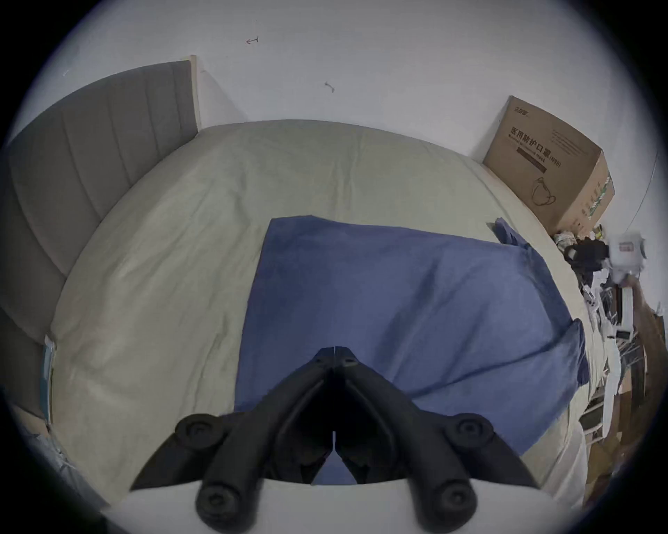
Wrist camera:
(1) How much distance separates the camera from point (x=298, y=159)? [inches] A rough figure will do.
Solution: 16 inches
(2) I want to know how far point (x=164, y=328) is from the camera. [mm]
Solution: 154 millimeters
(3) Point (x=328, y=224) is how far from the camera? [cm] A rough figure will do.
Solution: 27 centimeters
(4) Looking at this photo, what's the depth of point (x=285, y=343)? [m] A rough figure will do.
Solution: 0.17 meters
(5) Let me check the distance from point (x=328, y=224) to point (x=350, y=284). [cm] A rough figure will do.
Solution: 10 centimeters
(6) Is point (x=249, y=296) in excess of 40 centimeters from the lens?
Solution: no
